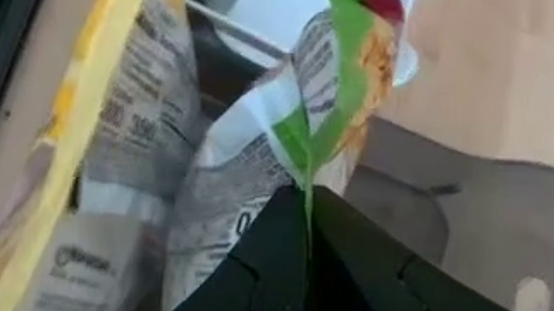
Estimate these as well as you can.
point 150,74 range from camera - 5.8in
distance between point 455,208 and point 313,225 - 8.4in
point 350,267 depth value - 2.9in
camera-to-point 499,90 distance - 12.4in
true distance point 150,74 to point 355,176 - 6.2in
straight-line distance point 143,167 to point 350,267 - 3.5in
